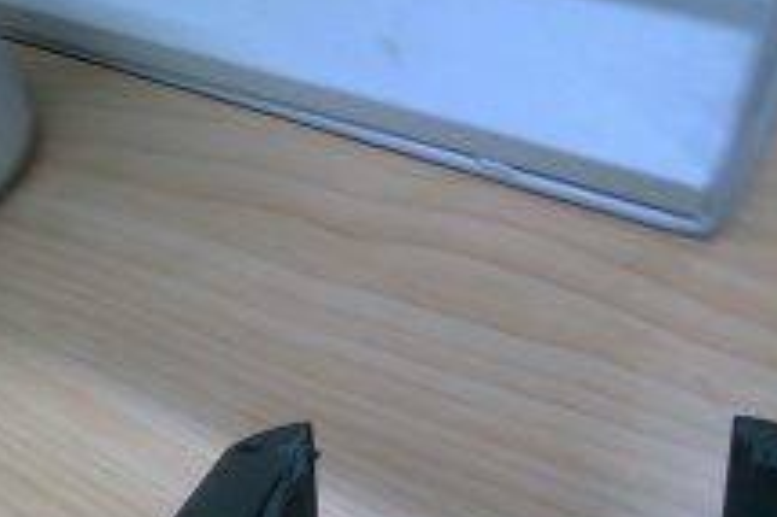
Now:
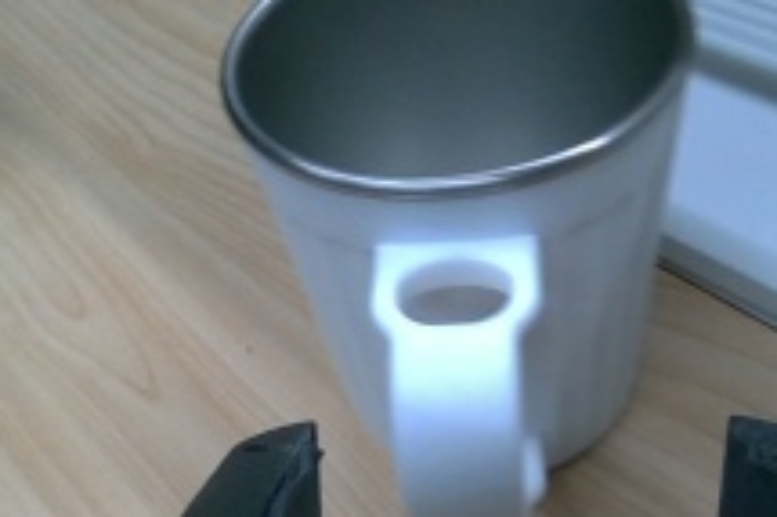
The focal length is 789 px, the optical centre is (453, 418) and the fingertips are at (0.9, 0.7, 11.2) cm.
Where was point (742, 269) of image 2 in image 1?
[104, 25]
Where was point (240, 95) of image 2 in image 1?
out of view
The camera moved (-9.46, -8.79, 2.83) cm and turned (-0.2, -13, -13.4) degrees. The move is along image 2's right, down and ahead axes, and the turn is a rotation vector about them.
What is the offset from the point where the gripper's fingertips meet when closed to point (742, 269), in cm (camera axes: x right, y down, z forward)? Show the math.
Match in image 1: (104, 25)
Lens distortion: small
With the camera's turn undone = (104, 25) rotated by (0.2, 13, 13.4) degrees = (392, -2)
Disparity in x = 392 - 742 = -350 px
Pixels from centre = 392 - 453 = -61 px
Depth = (focal length · move right - pixels from centre · move ahead) / disparity = (789 · (-9.46) - (-61) · 2.83) / (-350) = (-7463.94 - (-172.63)) / (-350) = -7291.31 / (-350) = 20.8 cm
Right of the camera = (x - centre x) · depth / focal length = (742 - 453) · 20.8 / 789 = 7.6 cm
Down from the camera = (y - centre y) · depth / focal length = (269 - 418) · 20.8 / 789 = -3.9 cm
From the fingertips = (right, down, depth) - fingertips = (7.6, -3.9, 20.8) - (0.9, 0.7, 11.2) = (6.7, -4.6, 9.6) cm
Would the fingertips close on that exact spot? no
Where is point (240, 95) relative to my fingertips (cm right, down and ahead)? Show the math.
Match in image 1: out of view, so can't triangulate
Depth ≈ 14.1 cm
Right of the camera = (x - centre x) · depth / focal length = (240 - 453) · 14.1 / 789 = -3.8 cm
Down from the camera = (y - centre y) · depth / focal length = (95 - 418) · 14.1 / 789 = -5.8 cm
From the fingertips = (right, down, depth) - fingertips = (-3.8, -5.8, 14.1) - (0.9, 0.7, 11.2) = (-4.7, -6.5, 2.9) cm
Would the fingertips close on that exact spot? no
